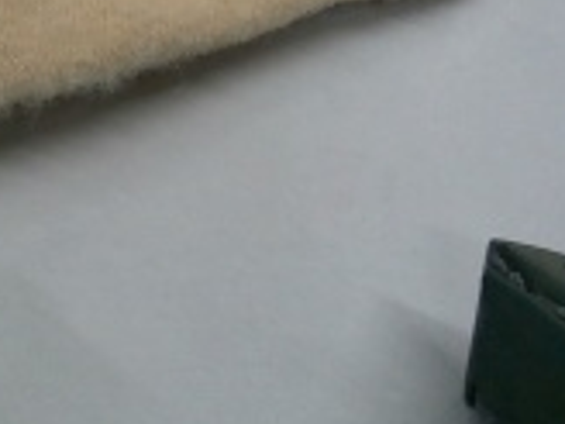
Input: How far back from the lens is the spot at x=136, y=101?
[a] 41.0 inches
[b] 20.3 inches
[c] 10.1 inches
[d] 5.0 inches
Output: d
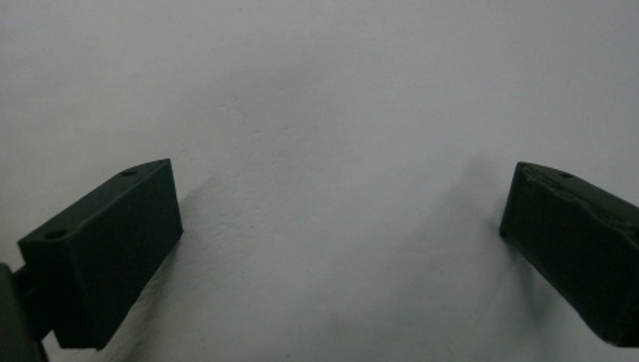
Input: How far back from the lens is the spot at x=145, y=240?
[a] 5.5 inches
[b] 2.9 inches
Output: b
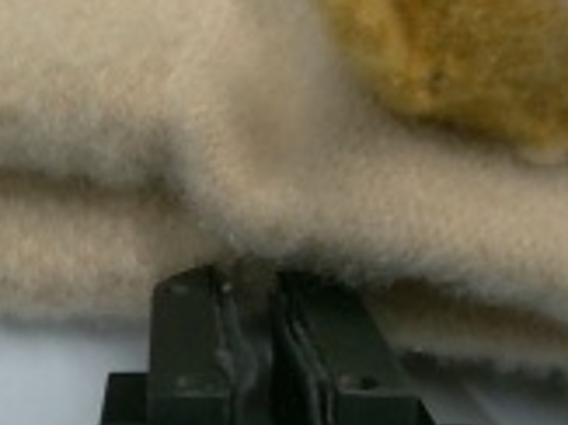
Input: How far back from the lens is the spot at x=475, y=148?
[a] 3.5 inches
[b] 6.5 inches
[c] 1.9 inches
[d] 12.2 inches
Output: a
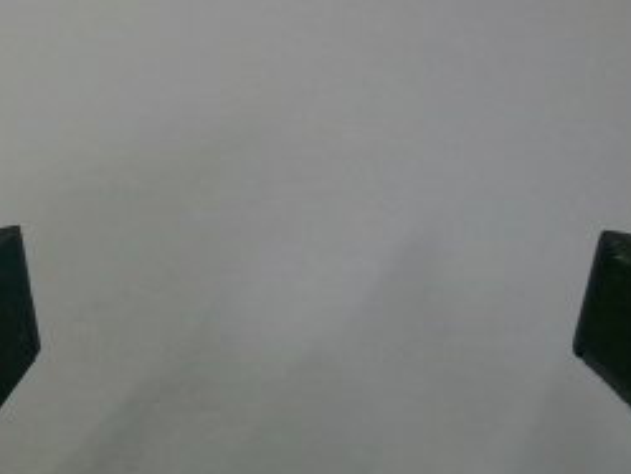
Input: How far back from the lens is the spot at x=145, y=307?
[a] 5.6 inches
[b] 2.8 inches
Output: a
